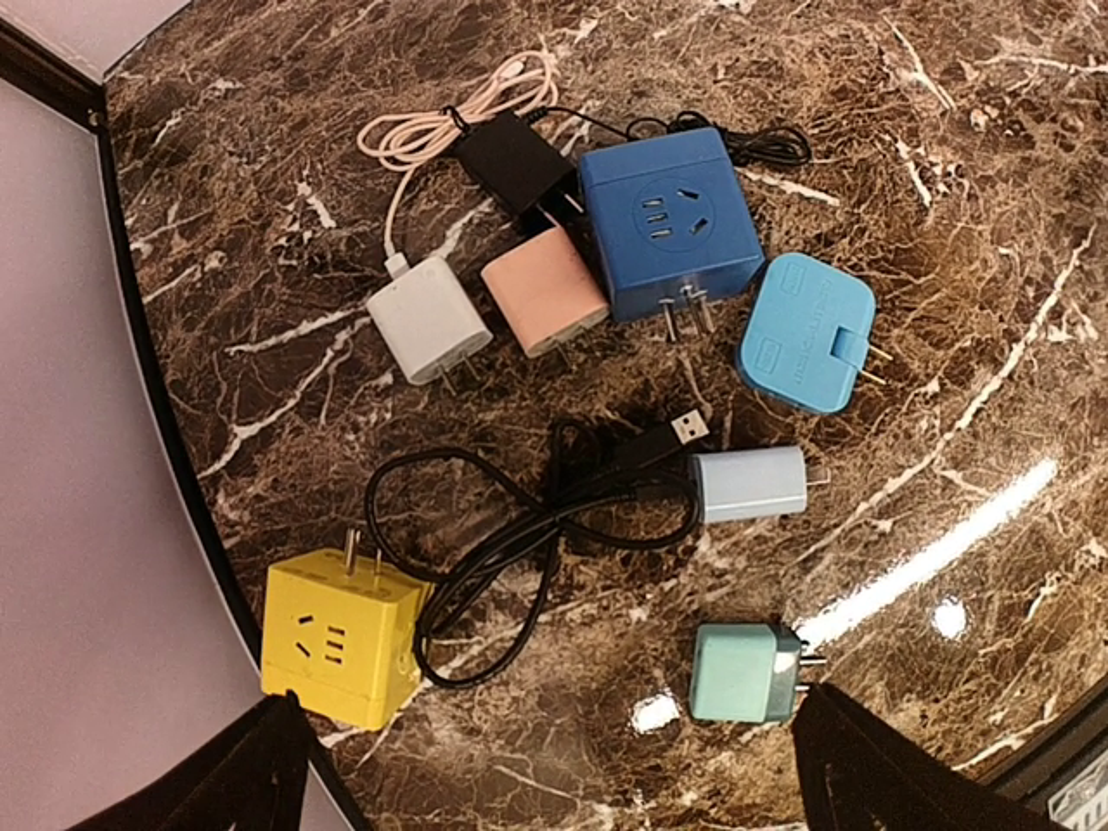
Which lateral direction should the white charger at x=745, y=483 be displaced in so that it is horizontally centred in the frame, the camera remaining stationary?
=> left
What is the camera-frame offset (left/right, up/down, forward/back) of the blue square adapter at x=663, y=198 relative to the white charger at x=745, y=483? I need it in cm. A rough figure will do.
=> left: 3 centimetres, up: 11 centimetres, back: 1 centimetre
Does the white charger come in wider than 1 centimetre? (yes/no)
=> yes
